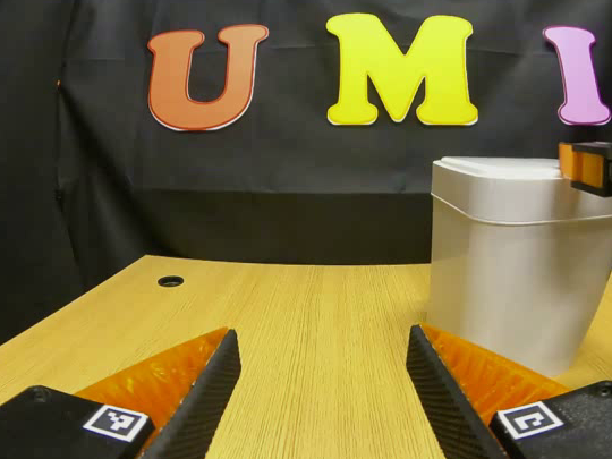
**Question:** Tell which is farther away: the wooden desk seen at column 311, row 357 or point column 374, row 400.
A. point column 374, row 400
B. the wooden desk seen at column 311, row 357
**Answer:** B

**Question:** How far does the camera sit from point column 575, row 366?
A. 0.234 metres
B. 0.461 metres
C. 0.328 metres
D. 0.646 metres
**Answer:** C

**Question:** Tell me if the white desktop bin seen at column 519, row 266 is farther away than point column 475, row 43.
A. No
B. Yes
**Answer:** A

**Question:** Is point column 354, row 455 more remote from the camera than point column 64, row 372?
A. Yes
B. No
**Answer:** B

